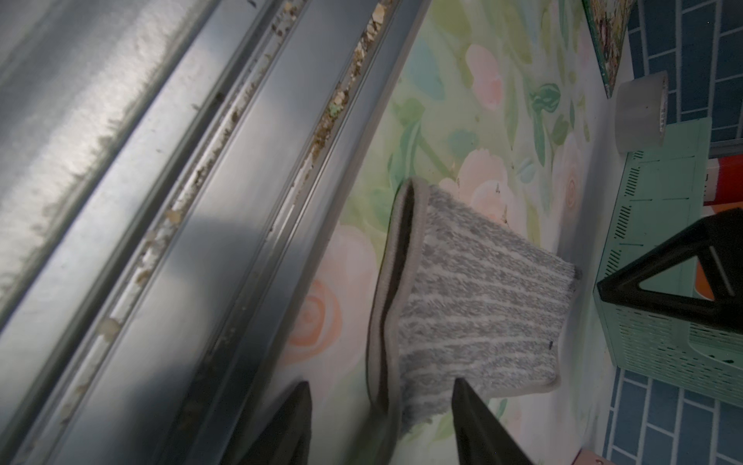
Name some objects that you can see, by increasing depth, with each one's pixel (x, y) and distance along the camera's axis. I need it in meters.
metal window frame: [250, 245]; 0.086 m
gray striped cloth: [459, 293]; 0.148 m
white tape roll: [641, 109]; 0.355 m

